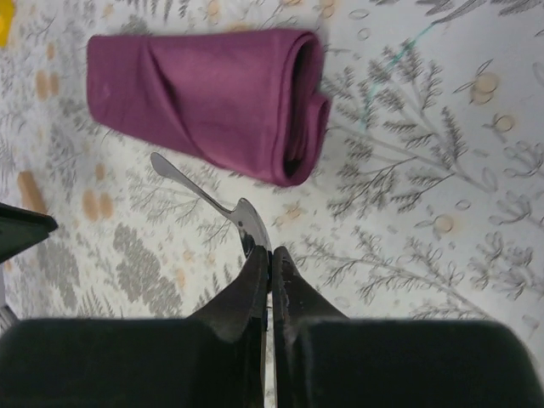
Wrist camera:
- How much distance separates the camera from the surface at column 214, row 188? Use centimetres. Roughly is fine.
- Approximately 29 centimetres.
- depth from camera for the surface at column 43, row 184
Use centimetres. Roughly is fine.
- Somewhere near 53 centimetres.
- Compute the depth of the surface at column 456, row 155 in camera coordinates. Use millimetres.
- That's 180 millimetres.
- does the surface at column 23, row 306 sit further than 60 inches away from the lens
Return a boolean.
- False
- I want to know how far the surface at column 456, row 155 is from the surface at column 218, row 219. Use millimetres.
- Just about 181 millimetres.
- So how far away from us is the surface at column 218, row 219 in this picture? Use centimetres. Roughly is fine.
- I'd estimate 30 centimetres.
